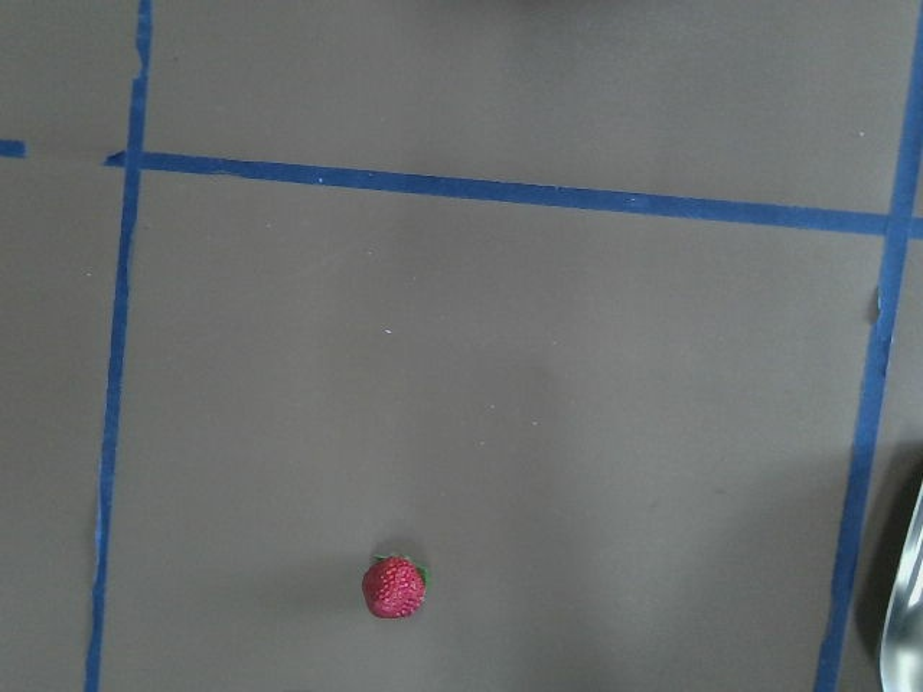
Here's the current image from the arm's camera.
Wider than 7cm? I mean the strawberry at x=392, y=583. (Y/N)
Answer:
N
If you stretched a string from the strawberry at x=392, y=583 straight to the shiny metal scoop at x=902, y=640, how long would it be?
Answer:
~24.1cm
